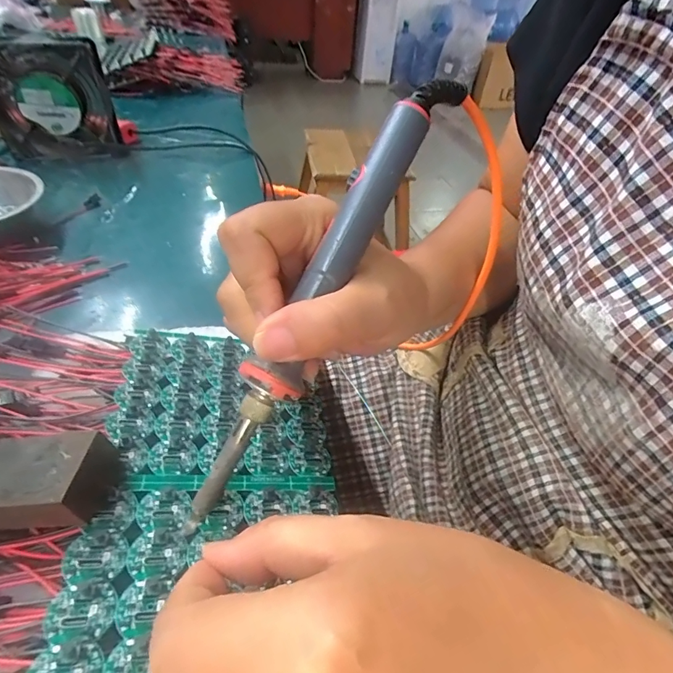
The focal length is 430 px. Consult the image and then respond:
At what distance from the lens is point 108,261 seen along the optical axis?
0.374m

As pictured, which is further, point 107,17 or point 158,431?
point 107,17

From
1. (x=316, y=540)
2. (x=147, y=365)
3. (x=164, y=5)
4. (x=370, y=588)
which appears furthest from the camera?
(x=164, y=5)

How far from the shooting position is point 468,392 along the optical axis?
32.2 centimetres

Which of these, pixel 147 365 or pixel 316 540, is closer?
pixel 316 540

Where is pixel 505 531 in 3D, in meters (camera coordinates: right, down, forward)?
(0.106, 0.122, 0.269)

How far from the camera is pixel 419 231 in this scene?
207.8 cm

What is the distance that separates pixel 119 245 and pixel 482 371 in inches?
13.21

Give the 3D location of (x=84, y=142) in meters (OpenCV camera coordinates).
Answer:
(-0.304, -0.233, 0.517)

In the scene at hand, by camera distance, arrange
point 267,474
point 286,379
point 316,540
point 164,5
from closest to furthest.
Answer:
point 316,540
point 286,379
point 267,474
point 164,5

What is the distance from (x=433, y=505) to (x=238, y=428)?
0.186 meters

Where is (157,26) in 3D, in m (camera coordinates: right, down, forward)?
(-0.496, -0.856, 1.189)

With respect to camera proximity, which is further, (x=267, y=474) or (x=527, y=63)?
(x=527, y=63)

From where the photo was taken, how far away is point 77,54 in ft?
1.514

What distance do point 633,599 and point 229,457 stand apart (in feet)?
0.731

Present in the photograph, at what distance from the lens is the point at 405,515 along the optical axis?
1.037 feet

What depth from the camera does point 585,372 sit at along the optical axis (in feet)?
0.654

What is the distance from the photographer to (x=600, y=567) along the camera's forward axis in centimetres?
23.0

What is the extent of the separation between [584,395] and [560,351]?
0.95 inches

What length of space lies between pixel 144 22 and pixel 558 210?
1.404 m

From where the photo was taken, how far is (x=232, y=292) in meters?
0.184

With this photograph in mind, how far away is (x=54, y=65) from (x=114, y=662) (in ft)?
1.871

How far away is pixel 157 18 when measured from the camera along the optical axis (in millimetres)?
1177
